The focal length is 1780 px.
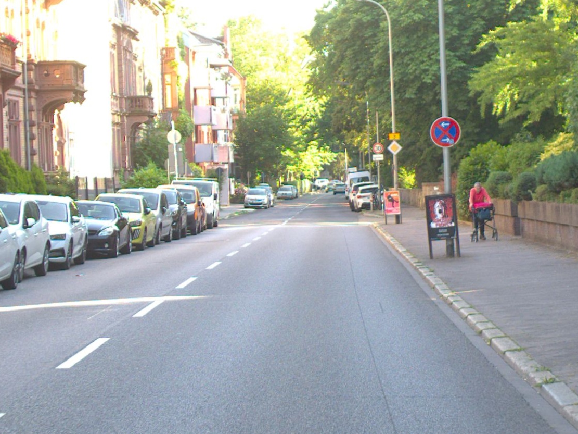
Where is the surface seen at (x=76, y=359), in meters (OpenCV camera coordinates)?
(-1.90, 1.26, 15.90)

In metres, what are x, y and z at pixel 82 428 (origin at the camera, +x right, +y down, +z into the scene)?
(-1.31, 1.33, 11.33)

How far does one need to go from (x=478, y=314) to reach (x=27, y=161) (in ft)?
105

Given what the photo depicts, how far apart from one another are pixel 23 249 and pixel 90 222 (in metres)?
9.57

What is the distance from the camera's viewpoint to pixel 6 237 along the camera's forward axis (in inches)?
1052

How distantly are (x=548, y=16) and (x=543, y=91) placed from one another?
4.40 meters

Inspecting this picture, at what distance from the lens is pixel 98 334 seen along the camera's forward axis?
60.8ft

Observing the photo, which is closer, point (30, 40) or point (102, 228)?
point (102, 228)

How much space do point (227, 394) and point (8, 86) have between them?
41.7m

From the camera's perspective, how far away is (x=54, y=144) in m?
62.3

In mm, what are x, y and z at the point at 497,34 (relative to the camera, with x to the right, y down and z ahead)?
(9224, -7997, 79018)

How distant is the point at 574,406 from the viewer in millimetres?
12247

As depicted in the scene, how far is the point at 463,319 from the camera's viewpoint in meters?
20.0

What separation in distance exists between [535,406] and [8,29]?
45151mm

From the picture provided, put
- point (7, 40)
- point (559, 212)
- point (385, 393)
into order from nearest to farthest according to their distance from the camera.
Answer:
1. point (385, 393)
2. point (559, 212)
3. point (7, 40)

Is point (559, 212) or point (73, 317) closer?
point (73, 317)

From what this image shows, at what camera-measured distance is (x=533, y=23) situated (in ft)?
258

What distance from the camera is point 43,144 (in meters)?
61.2

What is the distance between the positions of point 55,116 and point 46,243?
3113cm

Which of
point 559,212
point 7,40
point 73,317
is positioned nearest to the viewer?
point 73,317

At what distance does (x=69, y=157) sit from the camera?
6534cm

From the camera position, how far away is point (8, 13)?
5564cm
